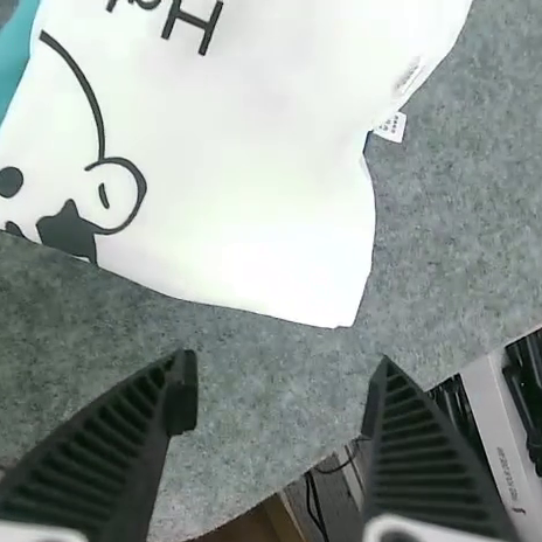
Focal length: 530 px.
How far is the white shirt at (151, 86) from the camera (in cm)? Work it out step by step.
True span ~ 12.7 cm
Opposite edges: (32, 43), (366, 164)
Apparent span = sqrt((366 - 32)**2 + (164 - 43)**2) = 355 px
Depth = focal length * true span / apparent span = 530 * 12.7 / 355 = 19.0 cm
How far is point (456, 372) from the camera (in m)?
0.307
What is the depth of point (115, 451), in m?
0.096
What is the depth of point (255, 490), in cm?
25.8
